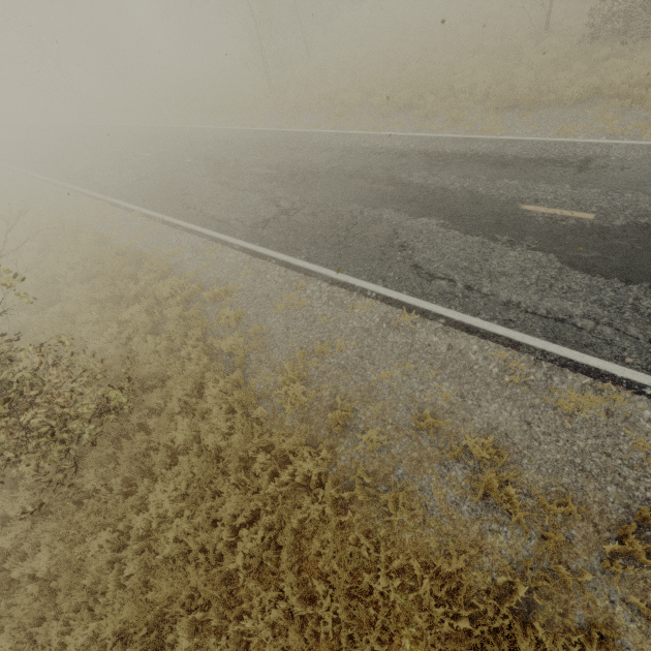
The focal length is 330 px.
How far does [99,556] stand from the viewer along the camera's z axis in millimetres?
5333

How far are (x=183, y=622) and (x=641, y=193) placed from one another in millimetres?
11643

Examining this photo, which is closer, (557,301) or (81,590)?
(81,590)

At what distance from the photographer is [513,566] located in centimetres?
419

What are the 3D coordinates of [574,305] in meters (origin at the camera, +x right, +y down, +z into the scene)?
(4.52, -0.37, 6.01)

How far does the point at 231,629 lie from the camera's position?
172 inches

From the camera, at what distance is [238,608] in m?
4.56

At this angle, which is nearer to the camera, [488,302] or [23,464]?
[23,464]

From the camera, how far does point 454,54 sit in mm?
16558

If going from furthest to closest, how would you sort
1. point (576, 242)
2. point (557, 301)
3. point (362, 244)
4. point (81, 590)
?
point (362, 244), point (576, 242), point (557, 301), point (81, 590)

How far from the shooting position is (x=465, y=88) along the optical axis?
13583 millimetres

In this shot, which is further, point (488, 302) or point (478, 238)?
point (478, 238)

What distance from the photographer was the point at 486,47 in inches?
612

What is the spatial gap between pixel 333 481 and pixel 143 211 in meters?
13.5

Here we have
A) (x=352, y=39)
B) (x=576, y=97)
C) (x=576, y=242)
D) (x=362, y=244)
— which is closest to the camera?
(x=576, y=242)

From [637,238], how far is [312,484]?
7.75m

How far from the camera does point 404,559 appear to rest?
4512mm

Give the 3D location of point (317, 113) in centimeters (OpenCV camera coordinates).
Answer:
(-38, -1058, 1647)

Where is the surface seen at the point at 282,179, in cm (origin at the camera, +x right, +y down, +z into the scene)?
(-157, -534, 1208)

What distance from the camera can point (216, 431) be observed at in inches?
248

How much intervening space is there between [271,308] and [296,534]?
16.1 ft
